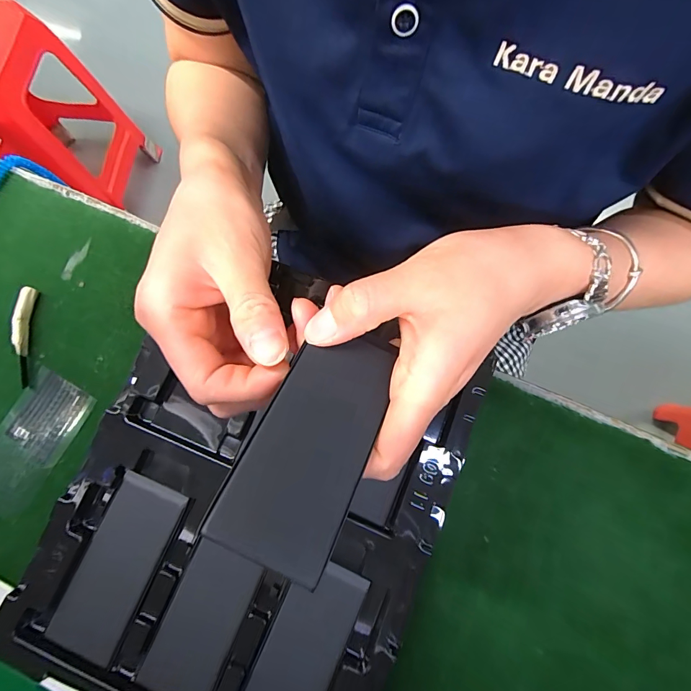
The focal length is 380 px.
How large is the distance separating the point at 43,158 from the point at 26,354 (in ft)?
2.692

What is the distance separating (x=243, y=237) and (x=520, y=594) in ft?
1.005

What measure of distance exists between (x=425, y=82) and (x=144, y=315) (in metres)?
0.173

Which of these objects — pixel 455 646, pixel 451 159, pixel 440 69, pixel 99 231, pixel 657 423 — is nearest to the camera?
pixel 440 69

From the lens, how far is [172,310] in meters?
0.159

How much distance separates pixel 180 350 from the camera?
0.523 ft

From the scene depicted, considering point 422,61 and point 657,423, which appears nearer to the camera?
point 422,61

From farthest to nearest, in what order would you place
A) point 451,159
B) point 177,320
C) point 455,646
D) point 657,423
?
point 657,423 → point 455,646 → point 451,159 → point 177,320

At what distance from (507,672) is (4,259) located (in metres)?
0.529

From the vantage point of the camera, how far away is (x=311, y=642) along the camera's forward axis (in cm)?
21.5

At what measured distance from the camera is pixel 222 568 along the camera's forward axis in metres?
0.225

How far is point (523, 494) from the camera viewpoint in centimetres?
28.6

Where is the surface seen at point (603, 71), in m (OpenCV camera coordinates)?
(0.107, -0.114, 0.158)

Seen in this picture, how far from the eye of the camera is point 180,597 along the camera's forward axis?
221mm

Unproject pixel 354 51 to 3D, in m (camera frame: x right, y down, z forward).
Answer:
(0.004, -0.145, 0.186)

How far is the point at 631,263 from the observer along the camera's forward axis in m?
0.223

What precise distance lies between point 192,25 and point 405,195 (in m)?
0.207

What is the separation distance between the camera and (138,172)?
1223 mm

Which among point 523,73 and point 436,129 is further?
point 436,129

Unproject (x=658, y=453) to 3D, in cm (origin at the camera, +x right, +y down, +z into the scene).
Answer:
(24.1, 8.3, 29.2)

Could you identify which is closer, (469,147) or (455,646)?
(469,147)

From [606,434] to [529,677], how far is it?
0.181m

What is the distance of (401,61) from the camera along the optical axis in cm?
18.3
